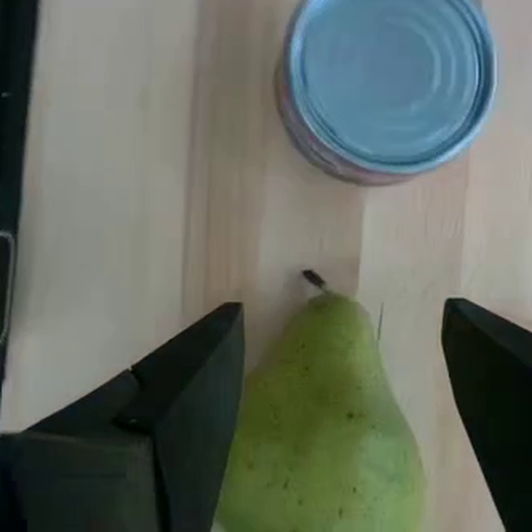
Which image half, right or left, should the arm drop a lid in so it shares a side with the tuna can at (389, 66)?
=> Right
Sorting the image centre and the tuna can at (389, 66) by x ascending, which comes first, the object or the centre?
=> The centre
